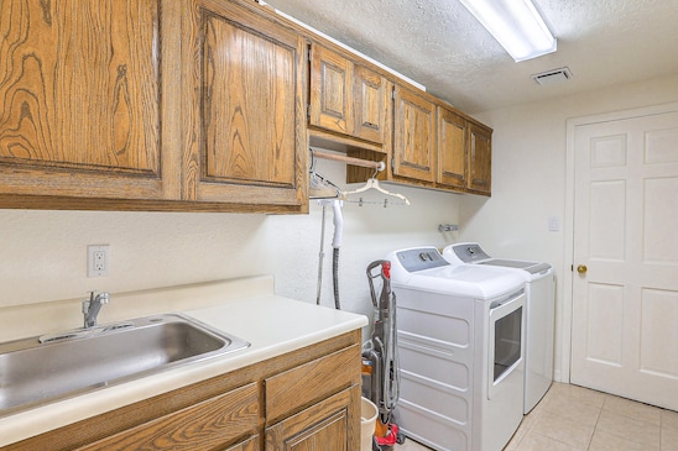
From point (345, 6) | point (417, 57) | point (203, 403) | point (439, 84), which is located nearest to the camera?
point (203, 403)

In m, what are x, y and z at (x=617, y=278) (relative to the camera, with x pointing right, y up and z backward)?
(2.10, -0.40, -2.66)

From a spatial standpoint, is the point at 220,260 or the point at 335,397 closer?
the point at 335,397

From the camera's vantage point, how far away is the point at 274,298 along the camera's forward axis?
1.75 meters

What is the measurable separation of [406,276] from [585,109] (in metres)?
2.03

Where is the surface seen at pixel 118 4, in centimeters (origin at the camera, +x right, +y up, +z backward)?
(-63, 63, -104)

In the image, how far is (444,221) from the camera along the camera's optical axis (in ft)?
10.8

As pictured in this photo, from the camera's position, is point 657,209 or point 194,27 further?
point 657,209

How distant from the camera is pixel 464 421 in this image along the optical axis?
1.93 m

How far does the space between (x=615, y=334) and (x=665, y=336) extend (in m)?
0.28

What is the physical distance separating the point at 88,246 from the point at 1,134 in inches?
21.2

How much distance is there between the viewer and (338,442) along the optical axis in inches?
51.9

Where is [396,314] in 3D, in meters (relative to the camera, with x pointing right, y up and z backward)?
(0.36, -0.55, -2.21)

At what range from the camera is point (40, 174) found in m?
0.93

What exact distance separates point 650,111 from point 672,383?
1922 mm

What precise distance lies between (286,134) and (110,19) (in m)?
0.65

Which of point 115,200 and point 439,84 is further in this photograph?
point 439,84

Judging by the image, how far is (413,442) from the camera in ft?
7.08

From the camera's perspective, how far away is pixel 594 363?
276 centimetres

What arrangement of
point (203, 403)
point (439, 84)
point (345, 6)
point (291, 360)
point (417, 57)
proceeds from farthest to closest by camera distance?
point (439, 84) > point (417, 57) > point (345, 6) > point (291, 360) > point (203, 403)

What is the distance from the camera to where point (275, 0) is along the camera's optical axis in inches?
65.1

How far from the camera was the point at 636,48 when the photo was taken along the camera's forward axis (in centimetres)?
206

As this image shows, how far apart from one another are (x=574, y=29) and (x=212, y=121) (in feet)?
6.18
